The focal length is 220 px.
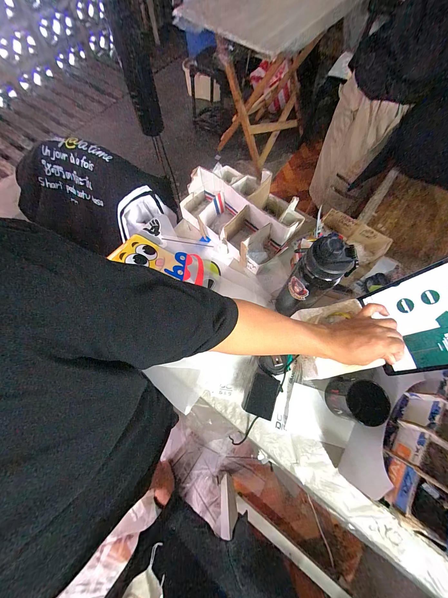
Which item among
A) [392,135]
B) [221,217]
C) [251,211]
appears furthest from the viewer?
[392,135]

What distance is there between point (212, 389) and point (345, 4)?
2.210 metres

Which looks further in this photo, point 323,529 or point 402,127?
point 323,529

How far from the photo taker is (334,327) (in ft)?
1.320

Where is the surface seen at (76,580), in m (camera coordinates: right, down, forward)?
(-0.617, 1.178, 0.928)

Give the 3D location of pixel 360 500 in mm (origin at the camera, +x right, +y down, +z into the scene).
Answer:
(270, 398, 438)

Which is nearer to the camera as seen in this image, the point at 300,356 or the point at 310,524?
the point at 300,356

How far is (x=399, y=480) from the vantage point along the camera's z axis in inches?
13.81

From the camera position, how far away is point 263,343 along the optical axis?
345 mm

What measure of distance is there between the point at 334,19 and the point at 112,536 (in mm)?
3031

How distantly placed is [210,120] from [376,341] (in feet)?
8.412

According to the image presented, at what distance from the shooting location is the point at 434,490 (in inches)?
13.07

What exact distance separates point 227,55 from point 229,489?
2.142 metres

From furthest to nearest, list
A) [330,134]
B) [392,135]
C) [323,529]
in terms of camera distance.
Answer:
[323,529] > [330,134] > [392,135]

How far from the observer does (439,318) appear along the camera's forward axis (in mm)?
367

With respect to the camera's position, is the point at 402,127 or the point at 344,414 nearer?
the point at 344,414

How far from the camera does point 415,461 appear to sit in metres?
0.344

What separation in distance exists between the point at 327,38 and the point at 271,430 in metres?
2.312

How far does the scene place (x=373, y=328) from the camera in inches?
14.27

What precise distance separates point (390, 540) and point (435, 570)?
0.078 metres

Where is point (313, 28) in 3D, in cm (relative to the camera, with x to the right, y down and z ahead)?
(50.2, -151.5, 124.5)

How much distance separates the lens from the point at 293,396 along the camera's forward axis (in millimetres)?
500

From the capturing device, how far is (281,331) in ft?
1.160
